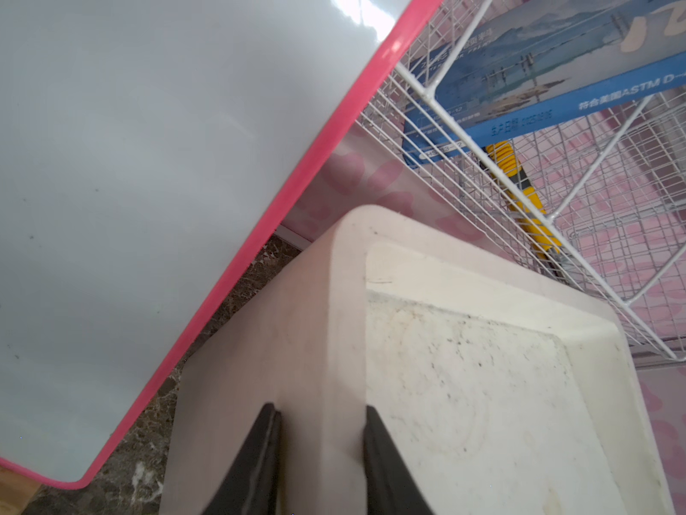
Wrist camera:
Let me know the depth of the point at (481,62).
Estimated at 187 millimeters.

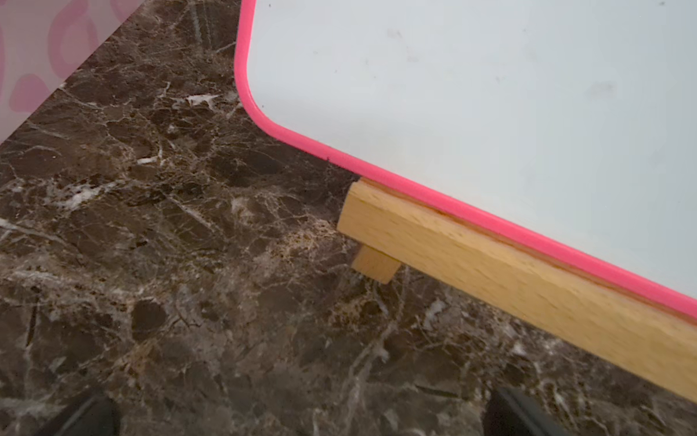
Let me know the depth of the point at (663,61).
Estimated at 118 millimeters.

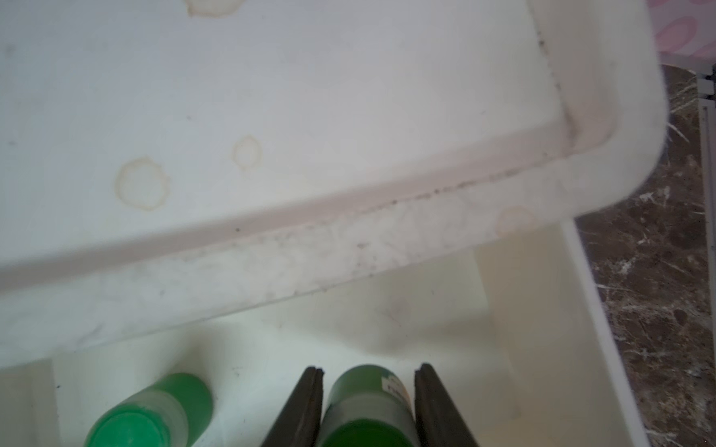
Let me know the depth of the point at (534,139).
Estimated at 81 millimeters.

